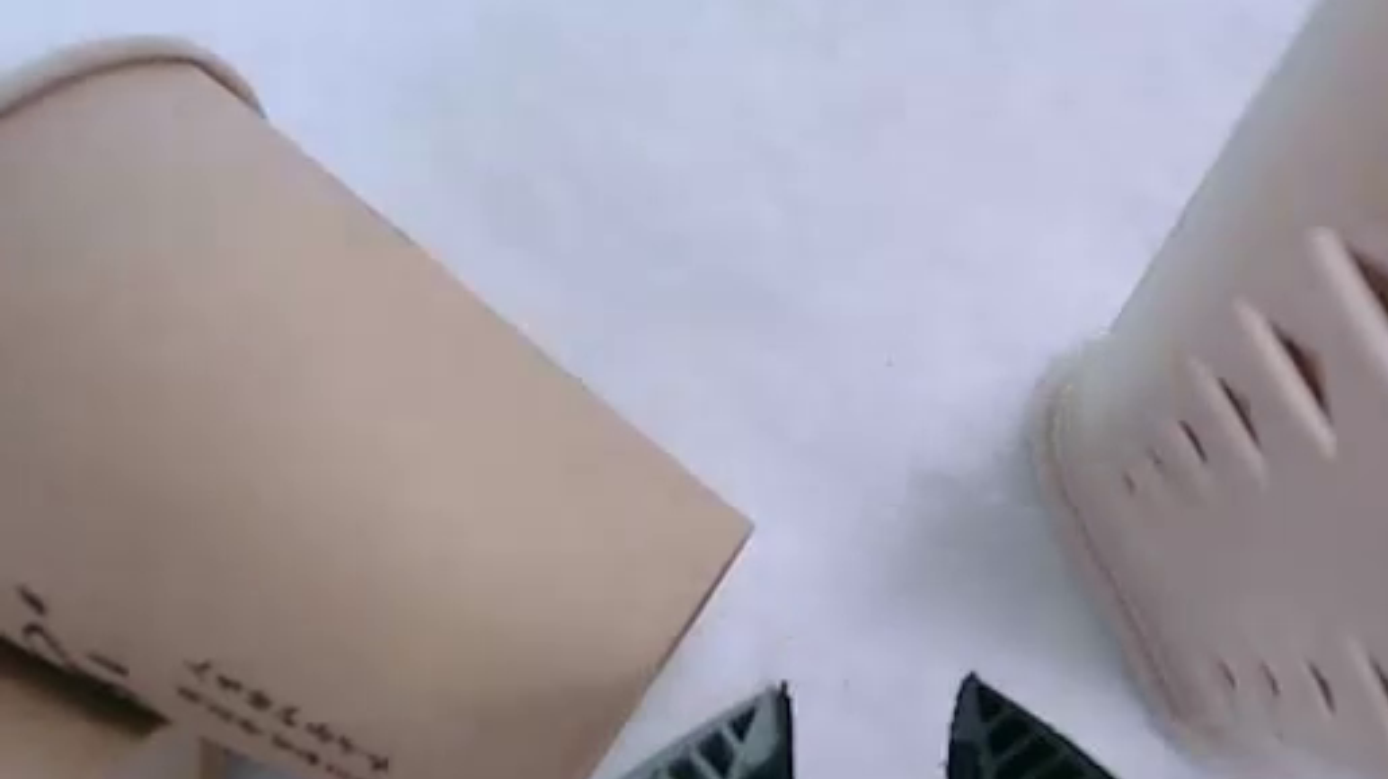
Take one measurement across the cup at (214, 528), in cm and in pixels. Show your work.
Actual size ≈ 5.7 cm
Opposite edges: (89, 674), (441, 266)
Size in the image = sqrt((441 - 89)^2 + (674 - 266)^2) = 539 px
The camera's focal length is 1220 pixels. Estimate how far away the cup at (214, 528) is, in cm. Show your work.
Distance from the camera = focal length * actual size / size in the image = 1220 * 5.7 / 539 = 12.9 cm
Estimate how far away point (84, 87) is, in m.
0.12
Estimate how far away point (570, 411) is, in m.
0.14
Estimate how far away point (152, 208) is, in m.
0.12
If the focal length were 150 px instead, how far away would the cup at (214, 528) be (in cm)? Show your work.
Distance from the camera = focal length * actual size / size in the image = 150 * 5.7 / 539 = 1.6 cm
